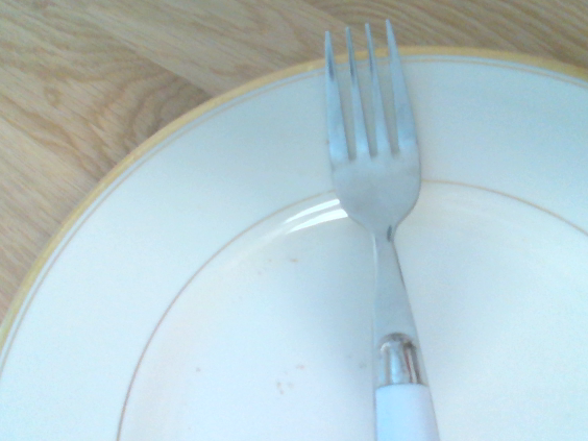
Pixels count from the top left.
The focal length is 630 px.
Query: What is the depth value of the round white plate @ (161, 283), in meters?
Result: approx. 0.205 meters
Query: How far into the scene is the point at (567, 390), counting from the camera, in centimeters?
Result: approx. 19.1 centimeters
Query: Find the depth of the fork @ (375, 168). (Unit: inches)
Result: approx. 8.1 inches
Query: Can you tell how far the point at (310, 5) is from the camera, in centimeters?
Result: approx. 24.6 centimeters
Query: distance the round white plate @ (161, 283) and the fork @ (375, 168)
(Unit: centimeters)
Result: approx. 7.9 centimeters
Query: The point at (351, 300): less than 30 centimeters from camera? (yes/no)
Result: yes
